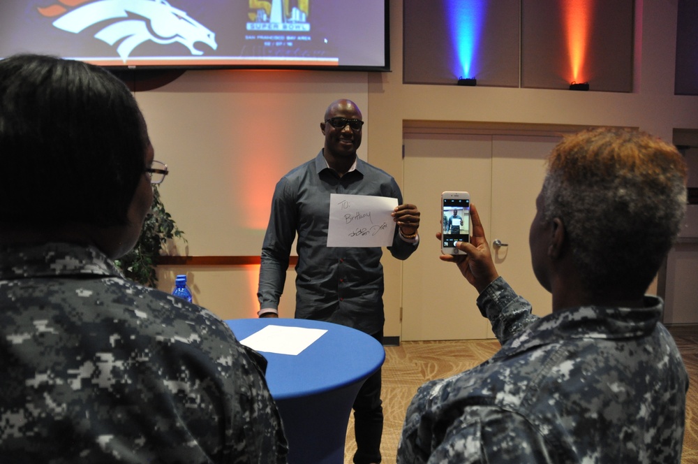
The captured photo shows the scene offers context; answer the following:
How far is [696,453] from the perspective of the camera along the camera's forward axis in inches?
92.8

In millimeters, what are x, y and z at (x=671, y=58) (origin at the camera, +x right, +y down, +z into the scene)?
(3044, -1639, 4363)

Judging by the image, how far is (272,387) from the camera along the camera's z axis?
1.10 m

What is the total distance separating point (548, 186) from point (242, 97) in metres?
3.69

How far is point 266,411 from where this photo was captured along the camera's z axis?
2.17ft

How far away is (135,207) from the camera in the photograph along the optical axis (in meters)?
0.66

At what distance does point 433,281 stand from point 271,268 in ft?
8.80

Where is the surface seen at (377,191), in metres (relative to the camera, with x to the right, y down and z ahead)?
(0.13, -0.19, 2.17)

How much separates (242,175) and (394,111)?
1459mm

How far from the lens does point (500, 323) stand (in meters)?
1.03

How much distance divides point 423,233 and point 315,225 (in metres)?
2.49

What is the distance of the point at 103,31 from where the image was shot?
386 centimetres

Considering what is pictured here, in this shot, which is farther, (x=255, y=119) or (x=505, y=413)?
(x=255, y=119)

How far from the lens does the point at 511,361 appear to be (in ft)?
1.98

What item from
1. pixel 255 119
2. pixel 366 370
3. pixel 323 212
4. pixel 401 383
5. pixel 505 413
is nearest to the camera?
pixel 505 413

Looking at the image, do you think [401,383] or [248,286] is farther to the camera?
[248,286]

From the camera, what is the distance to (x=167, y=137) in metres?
3.98

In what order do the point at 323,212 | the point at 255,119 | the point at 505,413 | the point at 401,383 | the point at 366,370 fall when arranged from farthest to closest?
1. the point at 255,119
2. the point at 401,383
3. the point at 323,212
4. the point at 366,370
5. the point at 505,413

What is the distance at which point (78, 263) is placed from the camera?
0.56 meters

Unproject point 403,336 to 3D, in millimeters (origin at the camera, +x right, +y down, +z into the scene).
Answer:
(520, 1003, 4438)

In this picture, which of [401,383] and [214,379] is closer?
[214,379]

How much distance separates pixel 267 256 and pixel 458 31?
3.19 metres

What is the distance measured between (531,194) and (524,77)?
111 cm
